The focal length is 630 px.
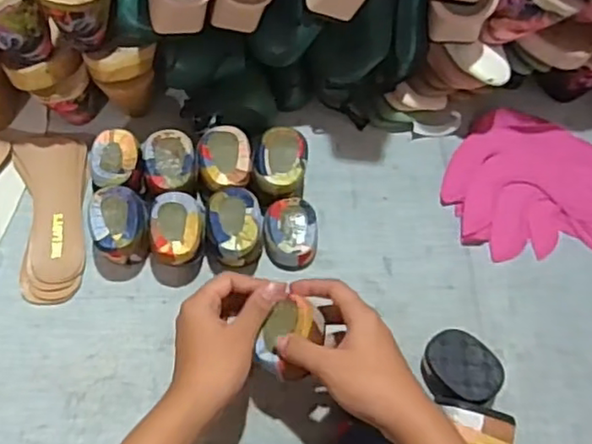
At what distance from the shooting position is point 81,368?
0.548 metres

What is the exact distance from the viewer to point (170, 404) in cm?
42.2

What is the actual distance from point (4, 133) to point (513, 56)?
1.706 ft

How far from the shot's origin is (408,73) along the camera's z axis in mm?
625

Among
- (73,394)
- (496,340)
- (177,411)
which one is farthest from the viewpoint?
(496,340)

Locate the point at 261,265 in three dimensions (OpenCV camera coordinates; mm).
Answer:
(-37, 41, 621)

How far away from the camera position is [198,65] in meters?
0.570

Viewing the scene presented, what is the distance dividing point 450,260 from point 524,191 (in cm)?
10.7

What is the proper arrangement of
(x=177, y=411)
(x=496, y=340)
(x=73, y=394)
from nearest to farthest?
(x=177, y=411) → (x=73, y=394) → (x=496, y=340)

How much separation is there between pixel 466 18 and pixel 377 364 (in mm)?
309

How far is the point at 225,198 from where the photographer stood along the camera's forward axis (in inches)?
22.00

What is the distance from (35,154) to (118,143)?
0.101 metres

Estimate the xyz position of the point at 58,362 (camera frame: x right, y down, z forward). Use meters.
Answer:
(-0.212, 0.125, 0.547)

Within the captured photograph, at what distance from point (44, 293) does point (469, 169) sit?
43.4 cm

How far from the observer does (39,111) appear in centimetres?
63.5

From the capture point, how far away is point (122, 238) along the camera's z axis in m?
0.542

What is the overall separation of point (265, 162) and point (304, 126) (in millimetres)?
110

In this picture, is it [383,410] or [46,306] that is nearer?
[383,410]

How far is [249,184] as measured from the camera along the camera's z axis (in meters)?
0.603

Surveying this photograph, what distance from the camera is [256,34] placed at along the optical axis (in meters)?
0.575

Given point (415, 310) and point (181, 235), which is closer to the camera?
point (181, 235)

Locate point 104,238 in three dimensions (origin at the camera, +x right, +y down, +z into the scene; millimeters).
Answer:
(-169, 14, 538)

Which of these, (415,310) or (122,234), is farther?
(415,310)
